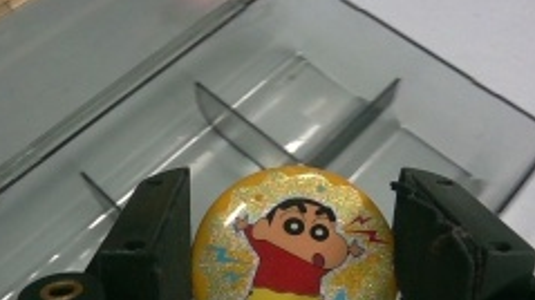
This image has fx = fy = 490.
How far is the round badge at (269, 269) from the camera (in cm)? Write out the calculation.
True size ≈ 3.7 cm
Endpoints: (193, 269), (392, 269)
Size in pixels = 392 − 193 = 199 px
Depth = focal length × true size ÷ size in pixels = 490 × 3.7 ÷ 199 = 9.1 cm
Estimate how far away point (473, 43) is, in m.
0.244
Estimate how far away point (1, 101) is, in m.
0.223
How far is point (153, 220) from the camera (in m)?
0.080
